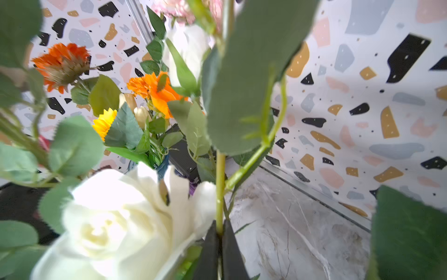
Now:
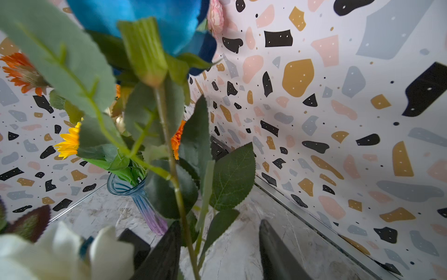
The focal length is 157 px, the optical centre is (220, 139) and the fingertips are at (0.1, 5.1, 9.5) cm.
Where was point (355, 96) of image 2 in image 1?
[346, 70]
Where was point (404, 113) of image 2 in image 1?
[388, 81]
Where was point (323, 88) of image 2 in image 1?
[317, 67]
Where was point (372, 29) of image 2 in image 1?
[357, 8]
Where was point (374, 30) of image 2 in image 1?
[358, 10]
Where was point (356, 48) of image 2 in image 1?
[344, 28]
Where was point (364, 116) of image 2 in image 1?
[354, 88]
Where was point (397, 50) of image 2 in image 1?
[378, 25]
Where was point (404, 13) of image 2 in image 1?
out of view
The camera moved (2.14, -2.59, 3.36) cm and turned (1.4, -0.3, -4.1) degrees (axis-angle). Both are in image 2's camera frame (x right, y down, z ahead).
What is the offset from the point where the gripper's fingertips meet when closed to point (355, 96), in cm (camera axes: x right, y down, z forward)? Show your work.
In image 1: (346, 70)
Lens distortion: small, but non-square pixels can throw off triangulation
Estimated depth ≈ 22.7 cm
Right of the camera ≈ 19.7 cm
Down from the camera ≈ -5.8 cm
Offset = (right, down, depth) - fingertips = (19.7, -5.8, 22.7) - (0.1, 5.1, 9.5) = (19.6, -10.9, 13.2) cm
Between the fingers? no
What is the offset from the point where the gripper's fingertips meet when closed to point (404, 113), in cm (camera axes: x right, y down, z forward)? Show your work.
In image 1: (388, 81)
Lens distortion: small, but non-square pixels can throw off triangulation
Estimated depth ≈ 19.8 cm
Right of the camera ≈ 23.4 cm
Down from the camera ≈ -2.9 cm
Offset = (right, down, depth) - fingertips = (23.4, -2.9, 19.8) - (0.1, 5.1, 9.5) = (23.3, -8.0, 10.3) cm
Between the fingers? no
